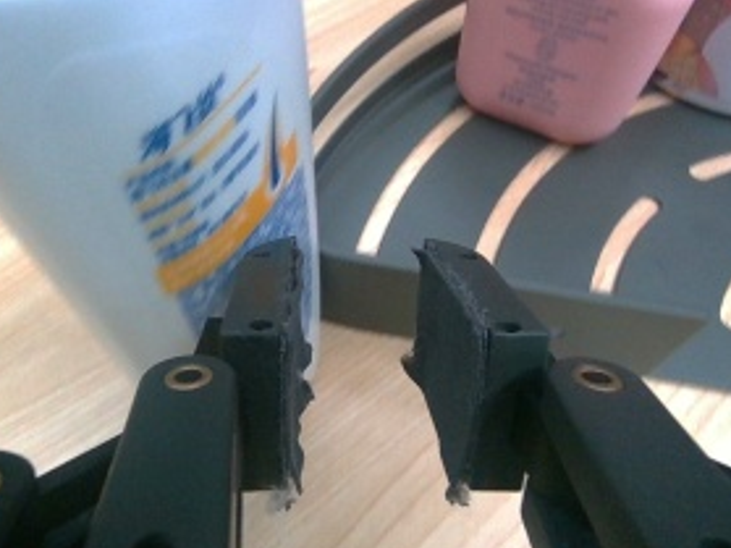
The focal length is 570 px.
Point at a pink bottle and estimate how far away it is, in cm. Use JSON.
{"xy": [575, 17], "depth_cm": 18.2}
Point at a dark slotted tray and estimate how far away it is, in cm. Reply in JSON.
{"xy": [716, 232], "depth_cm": 20.3}
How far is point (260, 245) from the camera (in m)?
0.094
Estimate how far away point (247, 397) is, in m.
0.077
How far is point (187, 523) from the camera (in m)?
0.050
